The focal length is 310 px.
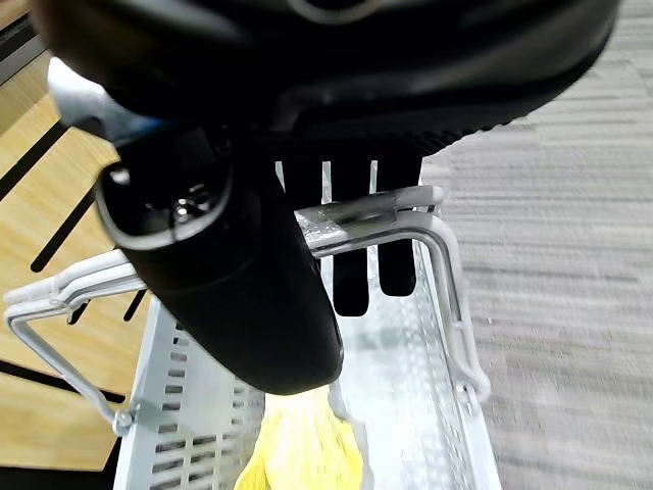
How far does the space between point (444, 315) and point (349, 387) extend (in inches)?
10.36

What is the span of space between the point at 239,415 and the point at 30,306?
8.55 inches

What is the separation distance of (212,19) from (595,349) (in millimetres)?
740

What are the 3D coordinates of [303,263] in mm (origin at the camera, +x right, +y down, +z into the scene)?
(-5, 2, 68)

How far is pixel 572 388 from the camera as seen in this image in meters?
0.52

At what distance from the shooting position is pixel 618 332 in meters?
0.56

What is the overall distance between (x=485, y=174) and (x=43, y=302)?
0.93 m

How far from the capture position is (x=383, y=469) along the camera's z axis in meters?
0.33

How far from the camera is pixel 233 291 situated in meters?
0.06

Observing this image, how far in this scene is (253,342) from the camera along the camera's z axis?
0.230 feet

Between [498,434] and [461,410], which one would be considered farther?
[498,434]

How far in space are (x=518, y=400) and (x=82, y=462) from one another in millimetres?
737

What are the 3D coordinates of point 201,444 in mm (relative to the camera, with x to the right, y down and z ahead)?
(-115, 175, 285)

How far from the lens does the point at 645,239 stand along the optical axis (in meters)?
0.64

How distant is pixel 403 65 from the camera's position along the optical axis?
0.05 metres

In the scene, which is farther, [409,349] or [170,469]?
[409,349]

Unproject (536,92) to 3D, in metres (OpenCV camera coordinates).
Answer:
(0.037, -0.029, 0.054)

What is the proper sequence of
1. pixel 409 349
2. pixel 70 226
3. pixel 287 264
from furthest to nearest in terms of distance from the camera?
pixel 70 226
pixel 409 349
pixel 287 264

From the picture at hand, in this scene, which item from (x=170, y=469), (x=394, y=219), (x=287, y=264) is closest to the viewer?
(x=287, y=264)

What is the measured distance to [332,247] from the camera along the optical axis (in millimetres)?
108

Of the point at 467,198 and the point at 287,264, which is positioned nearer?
the point at 287,264

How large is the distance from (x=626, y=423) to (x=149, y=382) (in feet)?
2.25

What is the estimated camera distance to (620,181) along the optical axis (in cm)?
73.7
